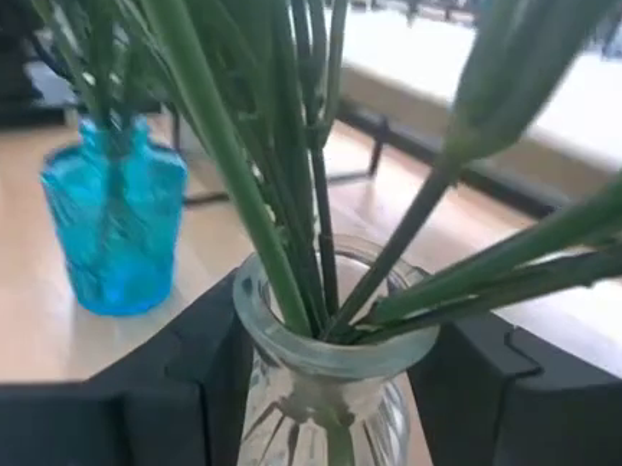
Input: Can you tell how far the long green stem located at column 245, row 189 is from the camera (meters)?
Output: About 0.069 m.
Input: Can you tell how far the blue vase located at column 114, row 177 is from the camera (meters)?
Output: About 0.222 m.
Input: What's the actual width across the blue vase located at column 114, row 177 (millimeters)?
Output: Approximately 60 mm.
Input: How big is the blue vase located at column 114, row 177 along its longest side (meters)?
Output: close to 0.096 m
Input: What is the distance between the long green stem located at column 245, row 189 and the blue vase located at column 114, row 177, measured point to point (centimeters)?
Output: It comes to 17.0 cm.
